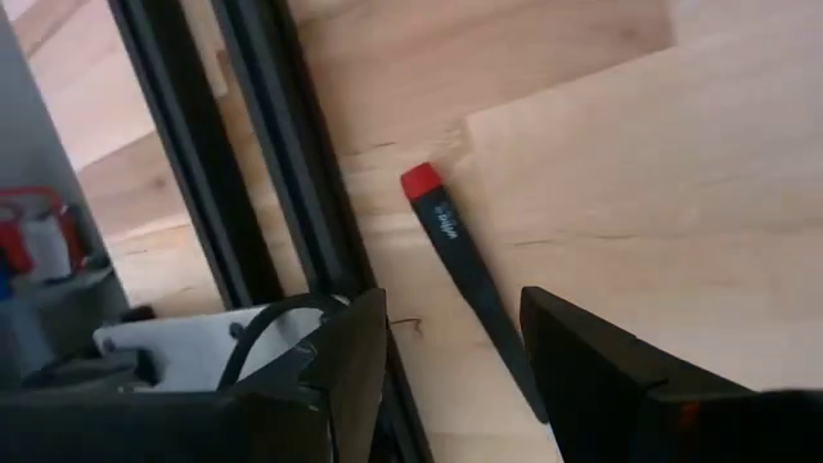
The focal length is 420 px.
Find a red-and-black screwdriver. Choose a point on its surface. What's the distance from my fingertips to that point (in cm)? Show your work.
Where the fingertips would meet: at (453, 308), depth: about 11.0 cm
Red-and-black screwdriver: at (466, 283), depth: about 15.5 cm
Ahead = object depth - fingertip depth = 15.5 - 11.0 = 4.5 cm
Right of the fingertips: about 0.9 cm
Down from the fingertips: about -0.1 cm
Distance = sqrt(ahead^2 + right^2 + down^2) = sqrt(4.5^2 + 0.9^2 + (-0.1)^2) = 4.6 cm
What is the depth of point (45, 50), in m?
0.215
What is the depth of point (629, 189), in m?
0.130
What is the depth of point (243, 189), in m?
0.187
